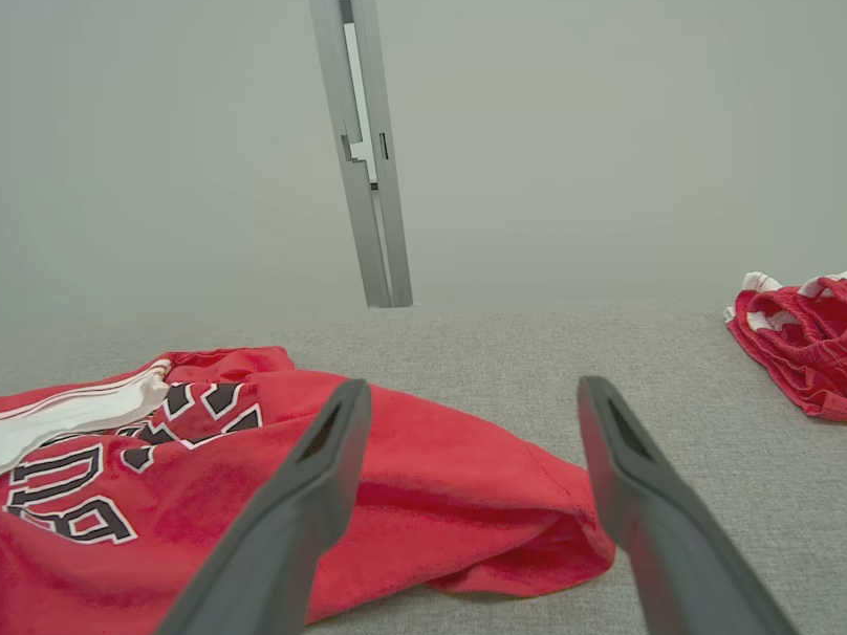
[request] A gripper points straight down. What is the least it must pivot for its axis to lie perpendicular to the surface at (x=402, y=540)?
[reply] ~29°
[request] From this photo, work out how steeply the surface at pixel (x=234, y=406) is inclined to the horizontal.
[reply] ~55°
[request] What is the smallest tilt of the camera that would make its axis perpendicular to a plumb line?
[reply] ~27°
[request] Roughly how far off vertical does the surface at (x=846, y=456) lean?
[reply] ~90°
